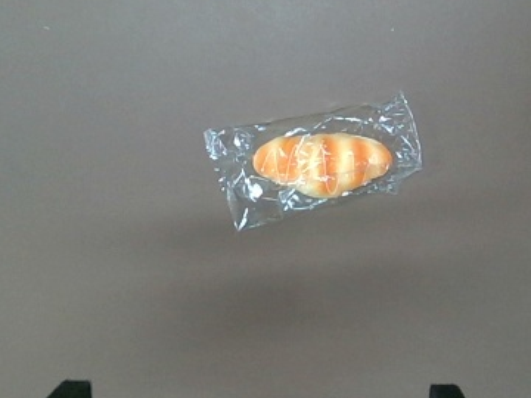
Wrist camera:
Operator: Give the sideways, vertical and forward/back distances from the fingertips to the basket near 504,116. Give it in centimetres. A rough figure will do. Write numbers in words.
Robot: Basket not found
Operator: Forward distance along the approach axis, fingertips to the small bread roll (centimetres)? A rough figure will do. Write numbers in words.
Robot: Thirty-eight centimetres
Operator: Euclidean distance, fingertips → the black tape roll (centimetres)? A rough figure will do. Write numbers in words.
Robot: Not in view
